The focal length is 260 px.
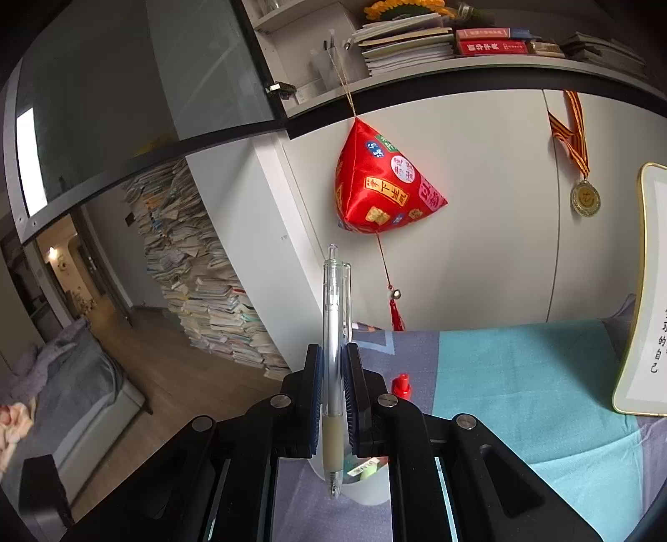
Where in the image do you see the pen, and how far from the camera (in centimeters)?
(336, 355), 11.9 centimeters

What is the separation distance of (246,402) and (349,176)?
3.318 feet

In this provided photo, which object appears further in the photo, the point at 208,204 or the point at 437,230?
the point at 208,204

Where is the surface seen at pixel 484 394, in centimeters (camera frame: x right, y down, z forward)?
(16.3, 11.7, 22.0)

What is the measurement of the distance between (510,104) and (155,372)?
208.7 centimetres

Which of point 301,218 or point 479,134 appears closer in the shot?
point 479,134

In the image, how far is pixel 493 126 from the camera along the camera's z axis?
0.993ft

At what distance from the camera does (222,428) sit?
0.220ft

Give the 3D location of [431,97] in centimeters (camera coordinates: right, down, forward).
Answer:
(16.7, -31.3, 32.2)

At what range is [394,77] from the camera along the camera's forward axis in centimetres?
33.4

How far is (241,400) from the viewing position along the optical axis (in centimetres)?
101.7

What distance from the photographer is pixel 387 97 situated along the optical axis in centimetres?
36.1

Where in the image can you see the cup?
(367, 488)

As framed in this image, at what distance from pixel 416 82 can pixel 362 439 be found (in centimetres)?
49.8

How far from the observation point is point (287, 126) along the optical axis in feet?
1.512

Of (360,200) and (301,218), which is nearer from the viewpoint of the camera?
(360,200)

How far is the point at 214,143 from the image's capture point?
0.328 m

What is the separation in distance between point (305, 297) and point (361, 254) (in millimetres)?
172

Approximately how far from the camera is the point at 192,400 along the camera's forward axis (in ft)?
3.564
